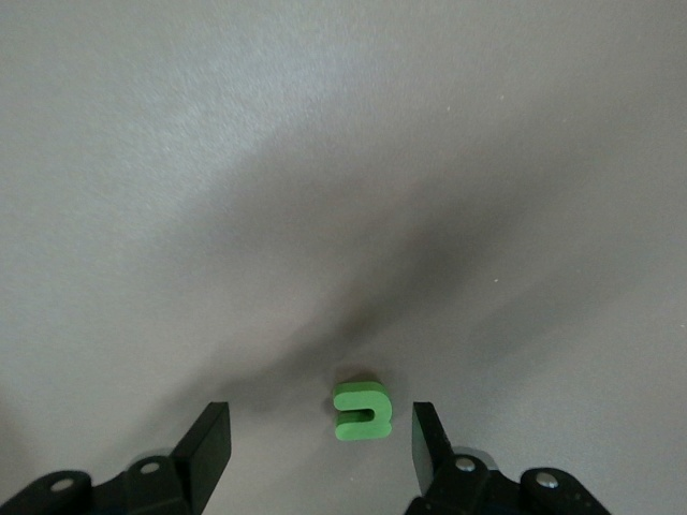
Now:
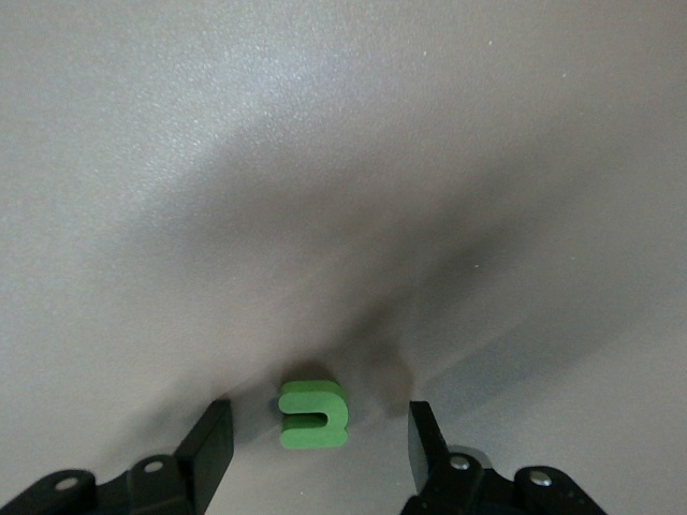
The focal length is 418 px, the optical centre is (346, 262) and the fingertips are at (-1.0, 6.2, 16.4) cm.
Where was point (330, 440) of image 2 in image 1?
[376, 432]
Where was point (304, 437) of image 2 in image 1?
[355, 430]
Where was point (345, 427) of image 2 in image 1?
[389, 420]
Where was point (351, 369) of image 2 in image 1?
[391, 370]
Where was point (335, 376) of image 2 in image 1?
[378, 377]
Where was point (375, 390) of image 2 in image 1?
[412, 388]
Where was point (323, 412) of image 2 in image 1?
[370, 408]
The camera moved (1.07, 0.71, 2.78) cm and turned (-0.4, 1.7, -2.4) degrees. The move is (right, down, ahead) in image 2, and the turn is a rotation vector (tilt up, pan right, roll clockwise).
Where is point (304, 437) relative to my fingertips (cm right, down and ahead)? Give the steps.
In image 1: (355, 430)
Lens distortion: small
Corrected for the turn = (355, 430) rotated by (0.4, -1.7, 2.4) degrees = (336, 427)
Shift in x = 336 - 304 = 32 px
Pixels from centre = 336 - 346 = -10 px
Depth = (focal length * move right - pixels from centre * move ahead) / shift = (418 * 1.07 - (-10) * 2.78) / 32 = (447.26 - (-27.8)) / 32 = 475.06 / 32 = 14.8 cm
Right of the camera = (x - centre x) * depth / focal length = (304 - 346) * 14.8 / 418 = -1.5 cm
Down from the camera = (y - centre y) * depth / focal length = (437 - 262) * 14.8 / 418 = 6.2 cm
From the fingertips = (right, down, depth) - fingertips = (-1.5, 6.2, 14.8) - (-1.0, 6.2, 16.4) = (-0.5, 0.0, -1.6) cm
Between the fingers? yes
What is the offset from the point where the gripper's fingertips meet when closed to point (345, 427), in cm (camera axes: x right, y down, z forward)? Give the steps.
In image 1: (389, 420)
Lens distortion: small
Corrected for the turn = (389, 420) rotated by (0.4, -1.7, 2.4) degrees = (370, 418)
Shift in x = 370 - 345 = 25 px
Pixels from centre = 370 - 346 = 24 px
Depth = (focal length * move right - pixels from centre * move ahead) / shift = (418 * 1.07 - 24 * 2.78) / 25 = (447.26 - 66.72) / 25 = 380.54 / 25 = 15.2 cm
Right of the camera = (x - centre x) * depth / focal length = (345 - 346) * 15.2 / 418 = 0.0 cm
Down from the camera = (y - centre y) * depth / focal length = (427 - 262) * 15.2 / 418 = 6.0 cm
From the fingertips = (right, down, depth) - fingertips = (0.0, 6.0, 15.2) - (-1.0, 6.2, 16.4) = (1.0, -0.2, -1.2) cm
Between the fingers? yes
